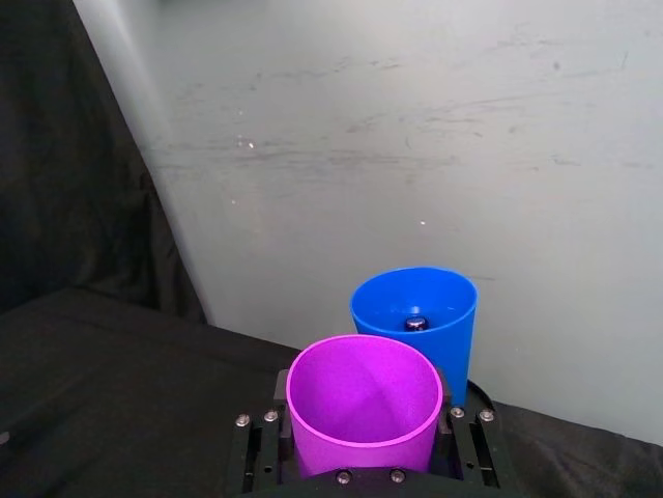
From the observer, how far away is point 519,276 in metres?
0.613

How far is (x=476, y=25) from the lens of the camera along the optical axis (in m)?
0.502

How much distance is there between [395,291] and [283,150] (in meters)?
0.554

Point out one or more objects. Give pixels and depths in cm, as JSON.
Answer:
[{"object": "blue cup", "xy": [420, 315], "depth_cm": 22.9}, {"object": "purple cup", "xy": [364, 407], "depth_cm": 15.9}]

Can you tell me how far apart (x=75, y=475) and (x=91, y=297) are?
1.322 feet

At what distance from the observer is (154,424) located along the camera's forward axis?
40.0 centimetres

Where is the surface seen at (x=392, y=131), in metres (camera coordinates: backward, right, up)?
(-0.616, 0.092, 0.179)

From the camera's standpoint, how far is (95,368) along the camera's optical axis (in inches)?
19.76

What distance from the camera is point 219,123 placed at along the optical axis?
0.785m

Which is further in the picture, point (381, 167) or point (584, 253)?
point (381, 167)

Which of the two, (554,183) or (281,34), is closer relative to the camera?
(554,183)

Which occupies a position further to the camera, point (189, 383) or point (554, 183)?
point (554, 183)

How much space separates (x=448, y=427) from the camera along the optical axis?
13.7 cm

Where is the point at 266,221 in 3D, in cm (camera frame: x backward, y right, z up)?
(-83.4, -13.1, 5.7)

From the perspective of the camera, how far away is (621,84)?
456 mm

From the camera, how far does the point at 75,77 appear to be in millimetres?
745

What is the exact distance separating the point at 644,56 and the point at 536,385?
50.2 centimetres

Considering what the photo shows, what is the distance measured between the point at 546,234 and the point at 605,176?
0.339 feet
